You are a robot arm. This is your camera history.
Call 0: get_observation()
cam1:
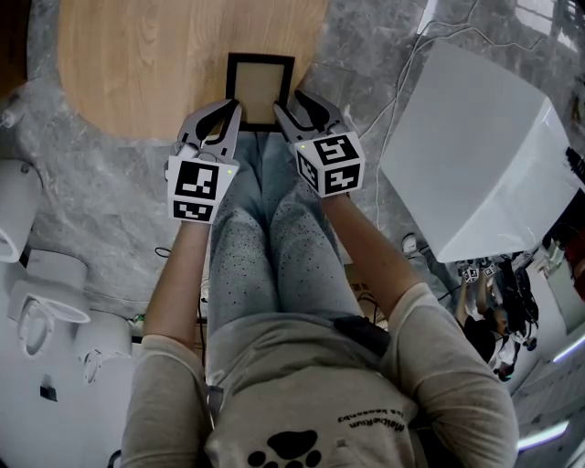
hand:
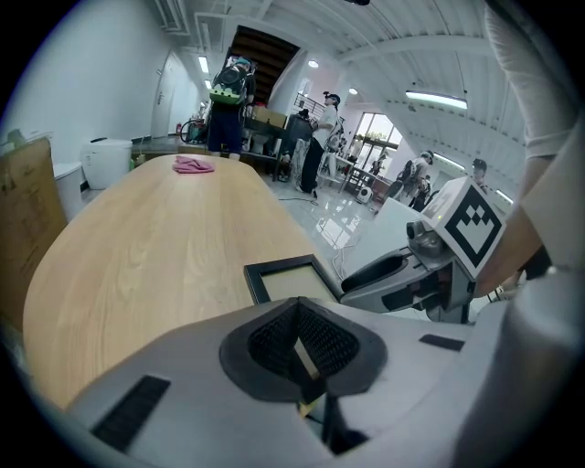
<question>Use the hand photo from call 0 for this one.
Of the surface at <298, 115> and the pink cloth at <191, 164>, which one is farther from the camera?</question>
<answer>surface at <298, 115></answer>
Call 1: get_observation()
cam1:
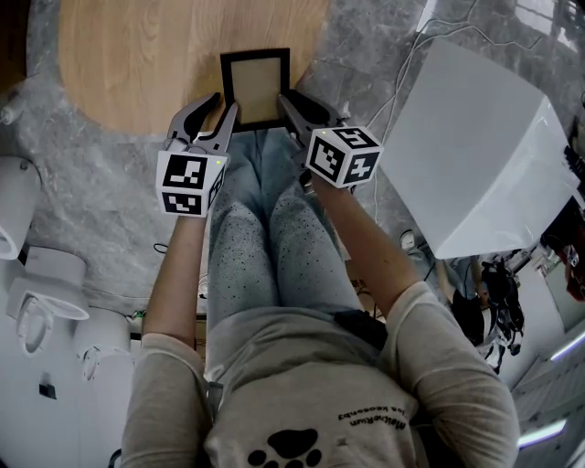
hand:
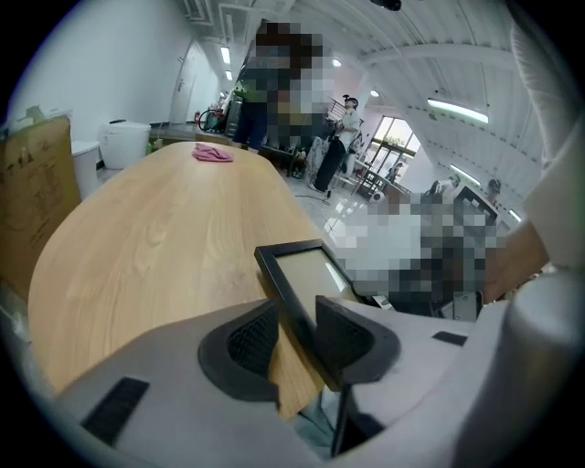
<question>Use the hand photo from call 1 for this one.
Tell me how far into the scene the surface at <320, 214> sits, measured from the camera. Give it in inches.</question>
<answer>60.3</answer>
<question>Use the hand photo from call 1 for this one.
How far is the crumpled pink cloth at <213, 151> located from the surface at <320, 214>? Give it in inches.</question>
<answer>49.5</answer>
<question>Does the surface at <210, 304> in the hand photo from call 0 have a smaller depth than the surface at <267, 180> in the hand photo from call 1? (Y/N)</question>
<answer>Y</answer>
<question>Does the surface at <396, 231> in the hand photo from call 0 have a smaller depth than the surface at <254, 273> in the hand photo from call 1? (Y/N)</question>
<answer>N</answer>
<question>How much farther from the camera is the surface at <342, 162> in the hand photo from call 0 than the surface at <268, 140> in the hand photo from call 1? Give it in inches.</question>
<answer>22.2</answer>
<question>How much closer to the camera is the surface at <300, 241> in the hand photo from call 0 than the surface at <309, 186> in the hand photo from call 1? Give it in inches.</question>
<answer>79.3</answer>
